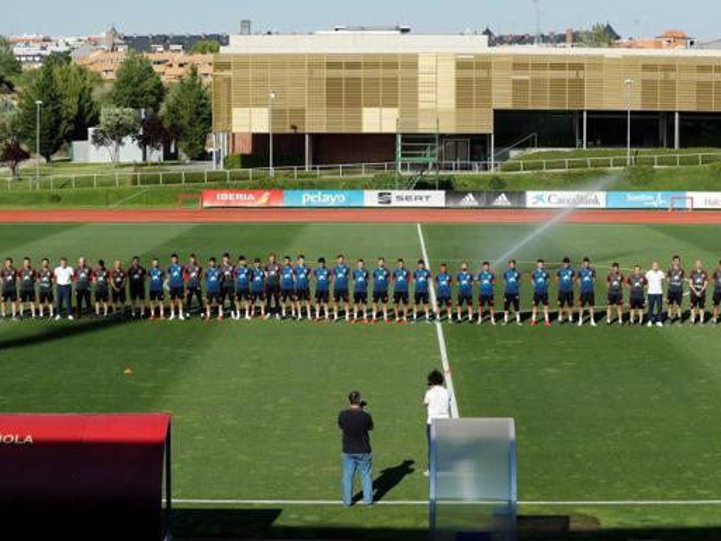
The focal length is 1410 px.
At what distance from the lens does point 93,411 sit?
866 inches

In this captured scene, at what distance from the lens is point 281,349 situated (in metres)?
27.7

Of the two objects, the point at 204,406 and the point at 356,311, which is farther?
the point at 356,311

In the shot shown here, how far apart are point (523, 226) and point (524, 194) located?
30.2 ft

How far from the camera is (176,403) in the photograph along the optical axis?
885 inches

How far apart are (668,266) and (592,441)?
21793mm

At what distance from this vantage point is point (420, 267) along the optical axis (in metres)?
31.5

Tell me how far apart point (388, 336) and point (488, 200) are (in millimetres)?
35861

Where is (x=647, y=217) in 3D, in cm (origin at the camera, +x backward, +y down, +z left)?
(-5950, -226, -1213)

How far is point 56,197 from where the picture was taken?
7294cm

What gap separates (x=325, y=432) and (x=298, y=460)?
1.68 metres

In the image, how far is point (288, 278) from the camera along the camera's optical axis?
31.6m

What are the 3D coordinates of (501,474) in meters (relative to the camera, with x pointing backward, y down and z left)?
(-12.65, 1.83, -1.26)

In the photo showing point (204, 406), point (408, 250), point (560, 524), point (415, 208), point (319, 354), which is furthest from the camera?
point (415, 208)

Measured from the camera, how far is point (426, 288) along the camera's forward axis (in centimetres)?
3133

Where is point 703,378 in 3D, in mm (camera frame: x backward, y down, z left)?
(-24516, 1886, -5977)

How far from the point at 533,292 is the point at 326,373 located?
9847mm

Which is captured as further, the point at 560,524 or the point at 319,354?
the point at 319,354

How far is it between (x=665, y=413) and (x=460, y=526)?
385 inches

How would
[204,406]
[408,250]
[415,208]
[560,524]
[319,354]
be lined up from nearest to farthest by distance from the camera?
1. [560,524]
2. [204,406]
3. [319,354]
4. [408,250]
5. [415,208]

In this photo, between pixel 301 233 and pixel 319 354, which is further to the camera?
pixel 301 233

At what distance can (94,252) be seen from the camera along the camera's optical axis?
1794 inches

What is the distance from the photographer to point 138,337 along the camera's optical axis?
28891 mm
